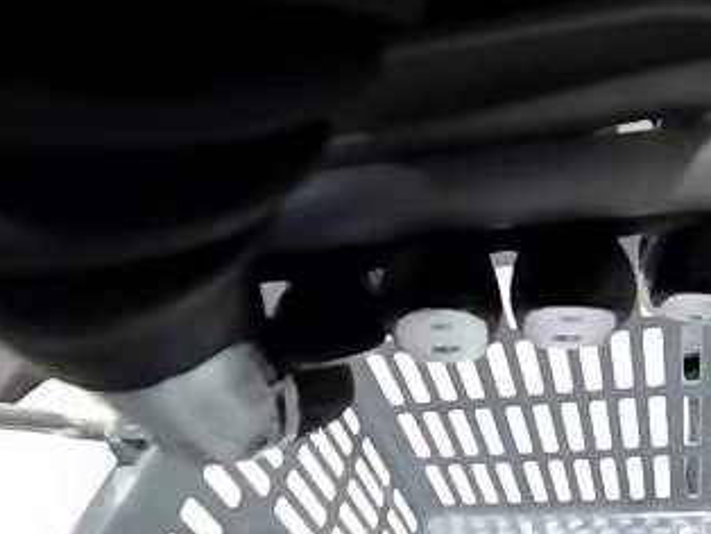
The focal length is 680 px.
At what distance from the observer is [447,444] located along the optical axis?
35.7 cm

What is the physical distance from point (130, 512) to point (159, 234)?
0.566 feet

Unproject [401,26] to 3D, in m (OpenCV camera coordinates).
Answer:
(0.005, -0.024, 0.071)

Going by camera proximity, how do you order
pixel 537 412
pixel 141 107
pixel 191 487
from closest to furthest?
pixel 141 107
pixel 191 487
pixel 537 412

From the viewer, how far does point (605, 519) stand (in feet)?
1.121

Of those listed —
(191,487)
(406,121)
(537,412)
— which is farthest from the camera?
(537,412)

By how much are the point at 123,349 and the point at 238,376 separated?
0.056 ft

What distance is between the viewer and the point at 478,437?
0.350 meters

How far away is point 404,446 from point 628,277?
0.960 ft

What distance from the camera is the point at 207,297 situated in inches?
2.88

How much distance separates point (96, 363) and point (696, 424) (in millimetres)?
315

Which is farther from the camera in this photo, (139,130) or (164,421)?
(164,421)

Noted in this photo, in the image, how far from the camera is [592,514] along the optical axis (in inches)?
13.59

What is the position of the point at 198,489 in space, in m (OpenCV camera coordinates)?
(-0.054, 0.077, 0.236)

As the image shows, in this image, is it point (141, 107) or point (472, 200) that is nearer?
point (141, 107)

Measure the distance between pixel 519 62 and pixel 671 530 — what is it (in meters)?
0.335

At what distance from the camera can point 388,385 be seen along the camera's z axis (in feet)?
1.114

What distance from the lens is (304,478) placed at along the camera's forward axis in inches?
11.44

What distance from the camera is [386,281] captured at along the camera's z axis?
90 mm

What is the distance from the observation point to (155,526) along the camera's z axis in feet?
0.712

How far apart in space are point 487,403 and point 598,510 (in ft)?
0.288

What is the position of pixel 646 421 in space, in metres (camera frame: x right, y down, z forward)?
(0.143, 0.076, 0.316)

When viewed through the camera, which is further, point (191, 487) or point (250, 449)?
point (191, 487)
